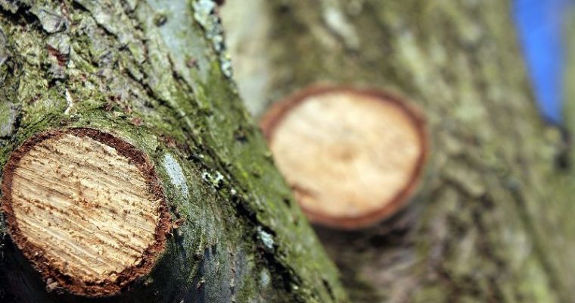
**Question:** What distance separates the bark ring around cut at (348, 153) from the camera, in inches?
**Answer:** 20.7 in

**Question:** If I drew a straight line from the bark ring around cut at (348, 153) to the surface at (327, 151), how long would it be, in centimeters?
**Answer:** 1.1 cm

